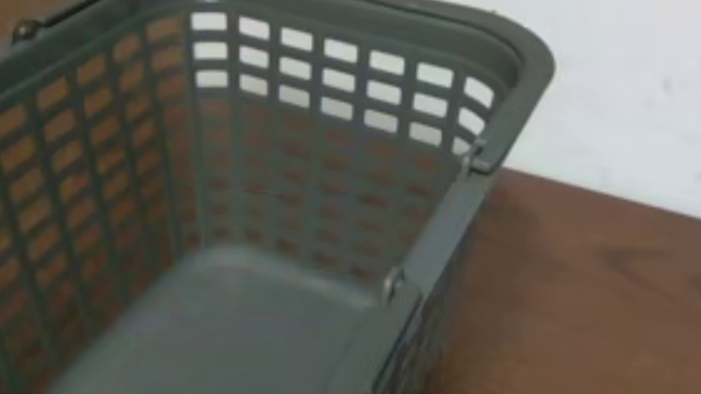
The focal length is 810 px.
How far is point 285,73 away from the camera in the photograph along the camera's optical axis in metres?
0.591

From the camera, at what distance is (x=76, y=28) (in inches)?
19.82

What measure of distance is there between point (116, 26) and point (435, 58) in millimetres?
213

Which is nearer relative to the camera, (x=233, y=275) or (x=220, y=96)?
(x=220, y=96)

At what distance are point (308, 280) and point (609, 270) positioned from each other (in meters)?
0.283

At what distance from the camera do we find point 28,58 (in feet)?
1.546

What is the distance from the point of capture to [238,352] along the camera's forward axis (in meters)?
0.618

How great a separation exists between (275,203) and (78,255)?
0.161 m

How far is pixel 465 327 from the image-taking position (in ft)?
2.243

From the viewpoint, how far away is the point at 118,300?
61.7 centimetres

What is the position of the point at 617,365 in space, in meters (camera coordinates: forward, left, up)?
(0.654, -0.215, -0.135)

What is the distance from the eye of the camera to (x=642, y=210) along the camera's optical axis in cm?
81.4

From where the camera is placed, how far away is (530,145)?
847 mm

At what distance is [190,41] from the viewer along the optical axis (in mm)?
591

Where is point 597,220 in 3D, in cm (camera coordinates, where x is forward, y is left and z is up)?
(80.2, -24.6, -2.3)

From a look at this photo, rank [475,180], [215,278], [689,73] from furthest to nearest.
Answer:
[689,73]
[215,278]
[475,180]

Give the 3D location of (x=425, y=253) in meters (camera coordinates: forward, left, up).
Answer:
(0.340, -0.031, -0.023)

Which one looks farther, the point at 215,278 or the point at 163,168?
the point at 215,278

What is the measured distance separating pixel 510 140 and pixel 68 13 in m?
0.282

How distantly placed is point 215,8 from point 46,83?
0.141 meters

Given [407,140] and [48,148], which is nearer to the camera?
[48,148]

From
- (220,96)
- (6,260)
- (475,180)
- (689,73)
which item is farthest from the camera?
(689,73)

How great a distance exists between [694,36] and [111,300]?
54.8 centimetres
